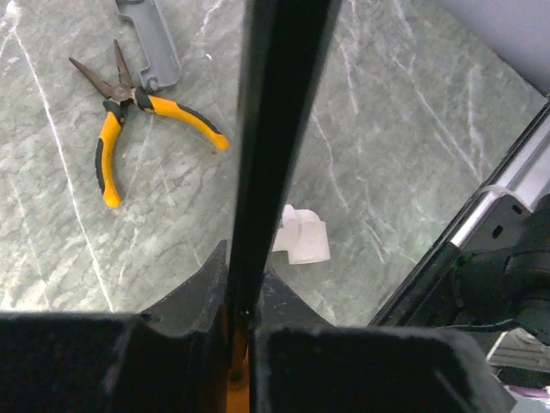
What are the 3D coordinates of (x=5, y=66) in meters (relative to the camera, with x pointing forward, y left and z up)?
(0.319, 0.241, 0.125)

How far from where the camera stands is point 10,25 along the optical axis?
13.04 inches

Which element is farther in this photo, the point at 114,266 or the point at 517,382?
the point at 517,382

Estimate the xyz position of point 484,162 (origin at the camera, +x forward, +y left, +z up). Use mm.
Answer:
(388, -215, 46)

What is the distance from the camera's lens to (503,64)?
1.422 ft

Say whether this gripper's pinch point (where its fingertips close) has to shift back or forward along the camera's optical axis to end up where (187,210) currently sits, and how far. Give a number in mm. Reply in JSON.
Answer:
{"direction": "forward", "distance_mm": 166}

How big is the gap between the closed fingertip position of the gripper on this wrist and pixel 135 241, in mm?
182

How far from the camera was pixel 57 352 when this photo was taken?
3.3 centimetres

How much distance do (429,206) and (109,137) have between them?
297 mm

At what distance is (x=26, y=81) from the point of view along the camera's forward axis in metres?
0.319

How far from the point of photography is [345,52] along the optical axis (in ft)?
1.292

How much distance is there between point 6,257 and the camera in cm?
27.7

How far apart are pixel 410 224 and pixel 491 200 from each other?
91 millimetres

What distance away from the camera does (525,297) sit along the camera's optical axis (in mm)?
233

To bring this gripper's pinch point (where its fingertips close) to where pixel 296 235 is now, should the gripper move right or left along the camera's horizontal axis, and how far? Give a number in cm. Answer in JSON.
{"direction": "right", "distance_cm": 2.9}

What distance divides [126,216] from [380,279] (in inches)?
8.85

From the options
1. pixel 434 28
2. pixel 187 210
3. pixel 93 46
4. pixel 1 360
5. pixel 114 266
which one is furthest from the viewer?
pixel 434 28

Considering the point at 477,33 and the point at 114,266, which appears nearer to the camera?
the point at 114,266

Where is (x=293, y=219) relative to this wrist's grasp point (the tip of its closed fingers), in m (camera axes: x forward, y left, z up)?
(0.142, -0.026, 0.008)

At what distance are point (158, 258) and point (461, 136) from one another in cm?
32.5

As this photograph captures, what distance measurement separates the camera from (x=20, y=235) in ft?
0.929

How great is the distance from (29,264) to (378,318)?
28.6 cm

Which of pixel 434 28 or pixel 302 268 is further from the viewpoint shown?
pixel 434 28

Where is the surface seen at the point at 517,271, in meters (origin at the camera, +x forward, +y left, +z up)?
(0.232, -0.150, -0.040)

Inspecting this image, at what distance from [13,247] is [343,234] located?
0.272 m

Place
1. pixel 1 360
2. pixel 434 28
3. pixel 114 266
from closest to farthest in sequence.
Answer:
pixel 1 360, pixel 114 266, pixel 434 28

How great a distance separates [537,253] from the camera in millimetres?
228
